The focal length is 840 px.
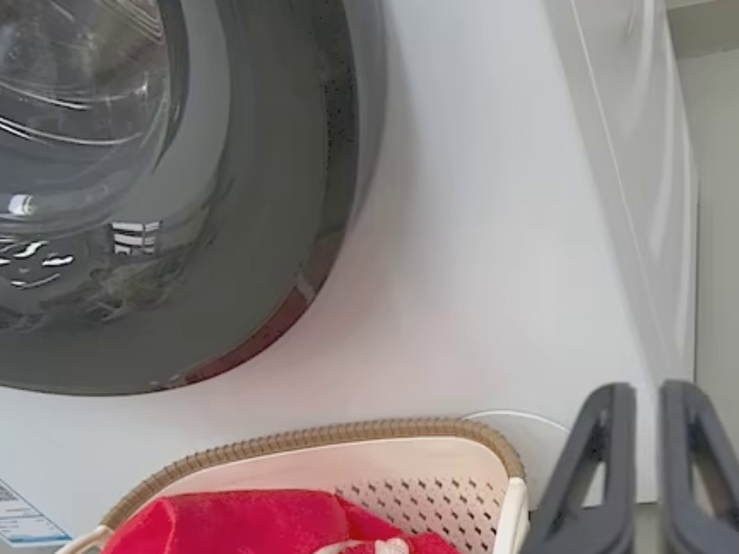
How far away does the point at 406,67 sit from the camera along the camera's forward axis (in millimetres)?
409

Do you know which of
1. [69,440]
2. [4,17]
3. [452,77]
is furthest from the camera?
[69,440]

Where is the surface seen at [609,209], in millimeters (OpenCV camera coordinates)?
(125, -37, 438)

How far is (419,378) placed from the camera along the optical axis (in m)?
0.544

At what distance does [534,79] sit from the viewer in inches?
15.38

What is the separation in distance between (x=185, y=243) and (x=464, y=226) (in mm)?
145

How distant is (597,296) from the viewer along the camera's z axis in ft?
1.507

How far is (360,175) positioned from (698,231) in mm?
545

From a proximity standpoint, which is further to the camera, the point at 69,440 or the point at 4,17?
the point at 69,440

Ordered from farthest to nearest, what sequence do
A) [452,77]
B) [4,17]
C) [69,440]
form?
[69,440]
[4,17]
[452,77]

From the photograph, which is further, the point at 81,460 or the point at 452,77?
the point at 81,460

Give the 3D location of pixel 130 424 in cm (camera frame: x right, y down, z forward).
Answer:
(-16.3, 10.7, 65.8)

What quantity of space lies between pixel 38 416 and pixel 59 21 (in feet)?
0.995

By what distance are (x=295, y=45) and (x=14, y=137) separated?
0.246 meters

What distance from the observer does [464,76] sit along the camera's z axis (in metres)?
0.403

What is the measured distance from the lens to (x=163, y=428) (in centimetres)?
65.1

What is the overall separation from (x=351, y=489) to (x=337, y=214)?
25.3 cm

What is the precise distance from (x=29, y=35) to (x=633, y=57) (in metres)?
0.351

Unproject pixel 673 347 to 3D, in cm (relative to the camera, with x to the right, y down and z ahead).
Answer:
(20.8, 4.9, 55.9)

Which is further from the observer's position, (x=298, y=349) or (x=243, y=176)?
(x=298, y=349)

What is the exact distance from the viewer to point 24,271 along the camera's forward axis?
55.1 centimetres

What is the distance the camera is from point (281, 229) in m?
0.442

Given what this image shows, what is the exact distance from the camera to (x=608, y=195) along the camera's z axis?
0.434 metres
